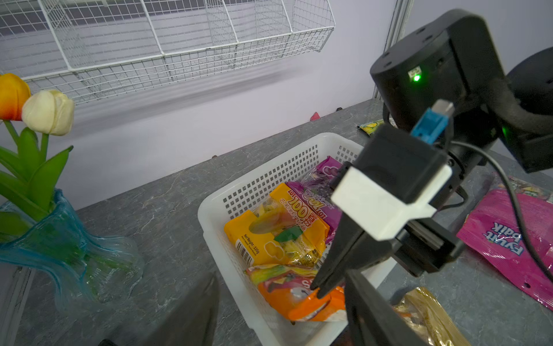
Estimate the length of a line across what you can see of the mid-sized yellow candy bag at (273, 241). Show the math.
Real size ≈ 13.9 cm
Edge pixels: (246, 261), (314, 212)
Size in pixels = √((314 - 246)² + (261 - 212)²) = 84 px
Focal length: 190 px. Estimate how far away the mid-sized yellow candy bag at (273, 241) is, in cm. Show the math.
Depth = focal length · real size / size in pixels = 190 · 13.9 / 84 = 31.4 cm
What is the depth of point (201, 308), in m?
0.078
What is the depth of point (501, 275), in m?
0.337
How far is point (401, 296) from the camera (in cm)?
32.4
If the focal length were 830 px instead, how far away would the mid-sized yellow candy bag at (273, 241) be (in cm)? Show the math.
Depth = focal length · real size / size in pixels = 830 · 13.9 / 84 = 137.3 cm
